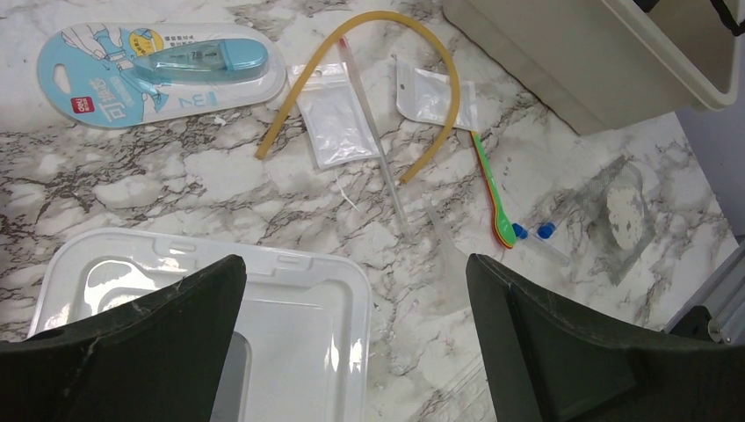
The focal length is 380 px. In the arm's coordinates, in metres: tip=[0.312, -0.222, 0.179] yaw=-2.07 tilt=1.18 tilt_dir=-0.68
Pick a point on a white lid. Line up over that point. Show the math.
White lid: pixel (291, 308)
Where the gripper would land: (284, 291)
Error right in the picture ≈ 0.006 m
Error up in the picture ≈ -0.011 m
Picture right, in the arm's axes = (cos(yaw), sin(yaw)) = (cos(-2.07), sin(-2.07)) = (-0.479, -0.878)
Picture up, in the arm's axes = (-sin(yaw), cos(yaw)) = (0.878, -0.479)
Move = error right · picture right + error up · picture up = 0.006 · (-0.479, -0.878) + (-0.011) · (0.878, -0.479) = (-0.013, 0.000) m
New position = tip + move = (0.312, -0.222) + (-0.013, 0.000) = (0.299, -0.222) m
Distance to move = √((-0.013)² + 0.000²) = 0.013 m
Lined up to begin with (within 0.02 m)? 0.013 < 0.02, so yes
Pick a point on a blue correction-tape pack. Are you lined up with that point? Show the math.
Blue correction-tape pack: pixel (159, 71)
Where the gripper would land: (284, 291)
Error right in the picture ≈ -0.101 m
Error up in the picture ≈ 0.154 m
Picture right, in the arm's axes = (cos(yaw), sin(yaw)) = (cos(-2.07), sin(-2.07)) = (-0.479, -0.878)
Picture up, in the arm's axes = (-sin(yaw), cos(yaw)) = (0.878, -0.479)
Move = error right · picture right + error up · picture up = -0.101 · (-0.479, -0.878) + 0.154 · (0.878, -0.479) = (0.184, 0.015) m
New position = tip + move = (0.312, -0.222) + (0.184, 0.015) = (0.496, -0.207) m
Distance to move = √(0.184² + 0.015²) = 0.185 m
Lined up (within 0.02 m)? 0.185 ≥ 0.02, so no
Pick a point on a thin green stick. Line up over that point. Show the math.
Thin green stick: pixel (493, 186)
Where the gripper would land: (284, 291)
Error right in the picture ≈ 0.209 m
Error up in the picture ≈ 0.112 m
Picture right, in the arm's axes = (cos(yaw), sin(yaw)) = (cos(-2.07), sin(-2.07)) = (-0.479, -0.878)
Picture up, in the arm's axes = (-sin(yaw), cos(yaw)) = (0.878, -0.479)
Move = error right · picture right + error up · picture up = 0.209 · (-0.479, -0.878) + 0.112 · (0.878, -0.479) = (-0.002, -0.237) m
New position = tip + move = (0.312, -0.222) + (-0.002, -0.237) = (0.310, -0.459) m
Distance to move = √((-0.002)² + (-0.237)²) = 0.237 m
Lined up to begin with (within 0.02 m)? 0.237 ≥ 0.02, so no
